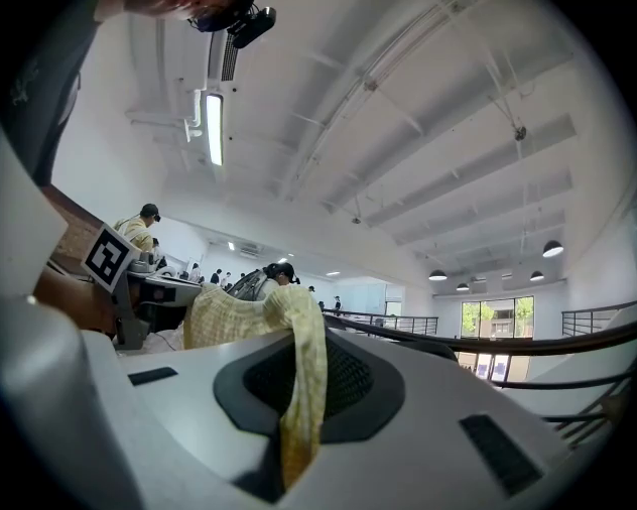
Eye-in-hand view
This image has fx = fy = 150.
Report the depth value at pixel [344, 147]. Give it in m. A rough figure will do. The depth is 2.41 metres.
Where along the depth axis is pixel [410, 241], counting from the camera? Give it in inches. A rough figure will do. Approximately 186 inches.
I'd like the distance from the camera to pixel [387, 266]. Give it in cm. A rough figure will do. 506 centimetres, roughly.
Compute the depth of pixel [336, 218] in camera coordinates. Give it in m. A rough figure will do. Close to 4.38 metres.
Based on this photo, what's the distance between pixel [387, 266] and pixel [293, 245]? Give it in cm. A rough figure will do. Somewhere around 333 centimetres.
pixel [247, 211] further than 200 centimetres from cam Yes.
